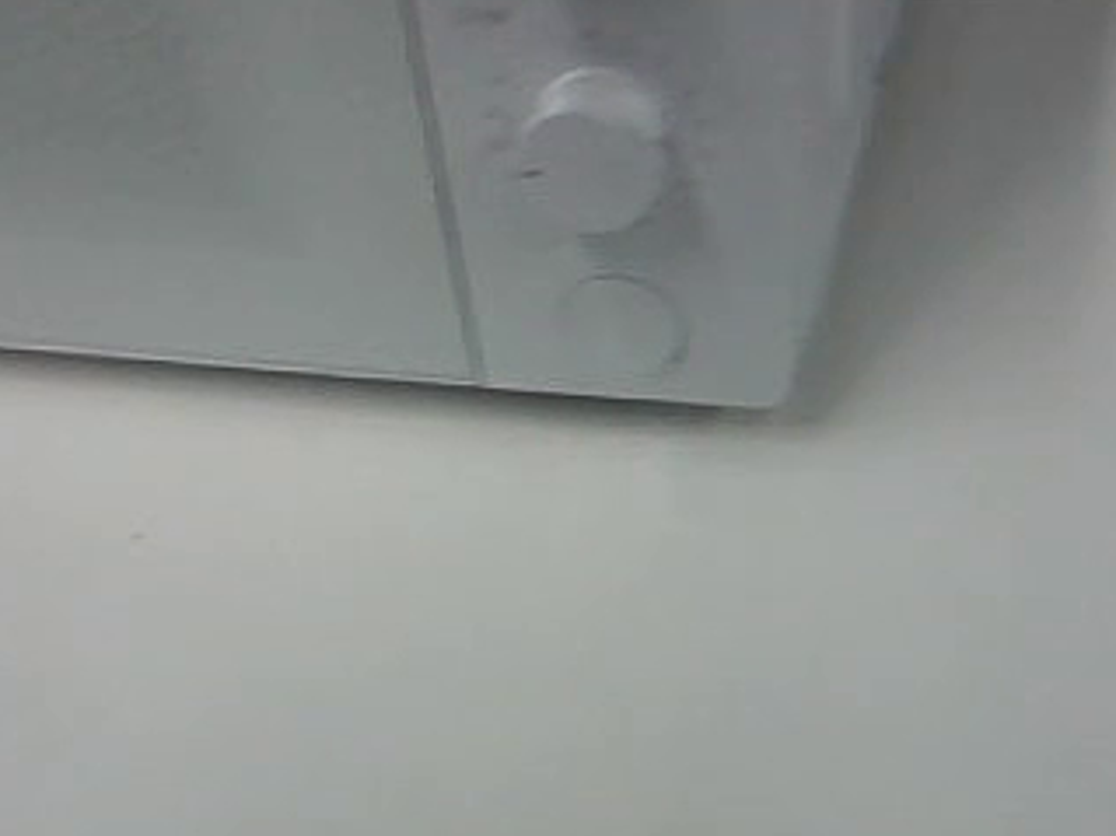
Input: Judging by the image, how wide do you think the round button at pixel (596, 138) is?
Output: 1.4 in
